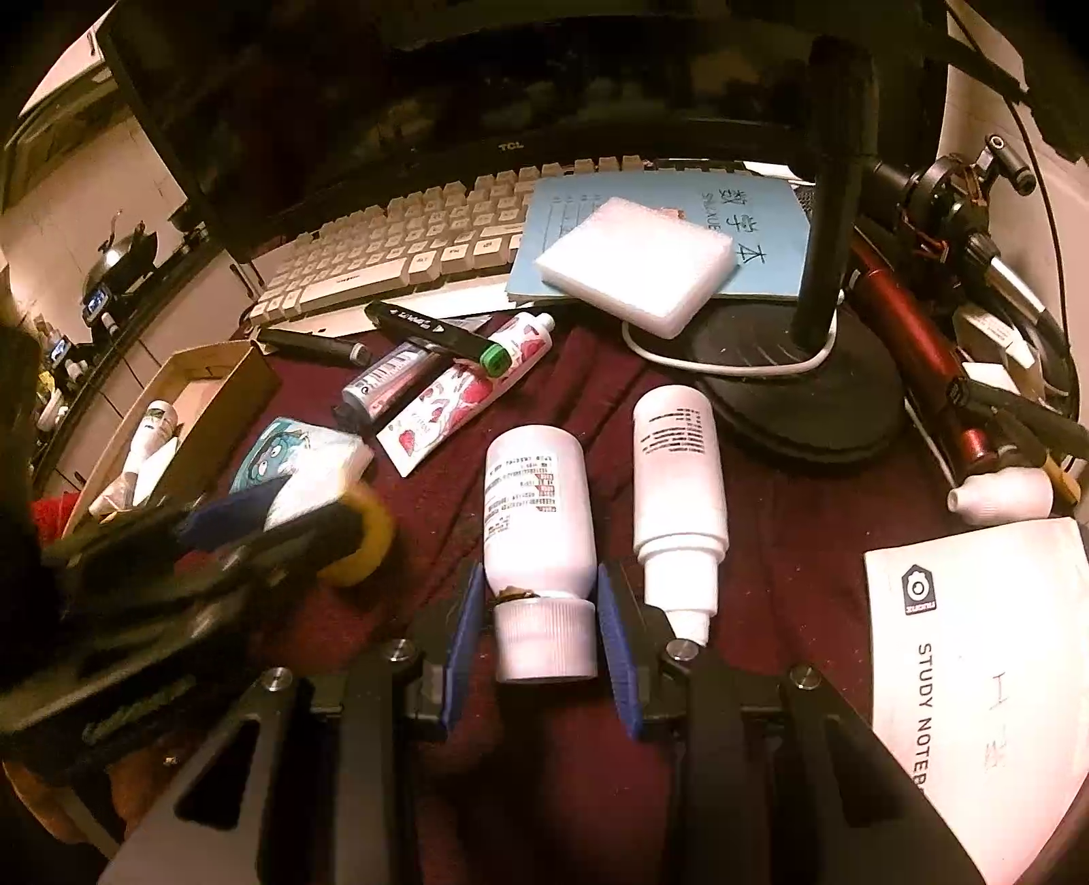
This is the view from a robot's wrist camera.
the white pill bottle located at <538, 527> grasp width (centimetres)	3
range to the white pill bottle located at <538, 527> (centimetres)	11
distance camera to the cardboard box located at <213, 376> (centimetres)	30
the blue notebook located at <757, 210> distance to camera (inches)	8
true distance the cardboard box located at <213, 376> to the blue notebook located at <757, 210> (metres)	0.46
